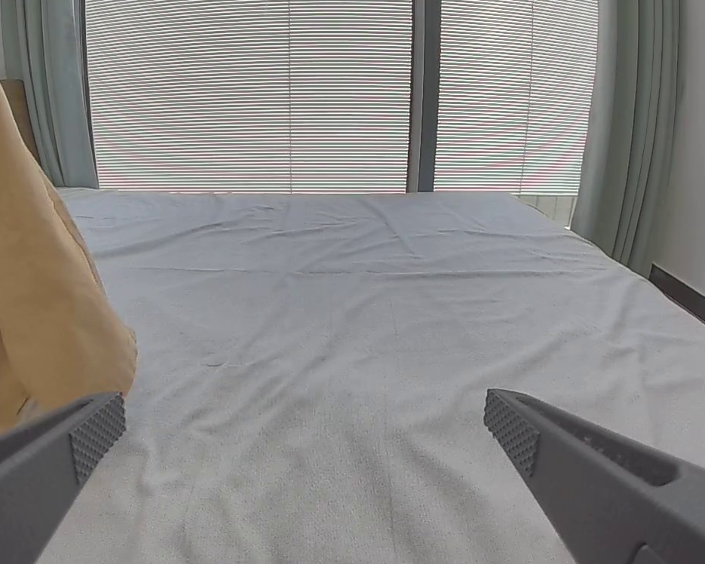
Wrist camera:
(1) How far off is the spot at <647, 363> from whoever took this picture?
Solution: Roughly 55.7 cm.
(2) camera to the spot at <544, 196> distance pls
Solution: About 157.5 cm.
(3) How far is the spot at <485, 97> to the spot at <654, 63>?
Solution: Around 72.5 cm.
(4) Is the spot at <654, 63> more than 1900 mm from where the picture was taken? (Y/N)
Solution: N
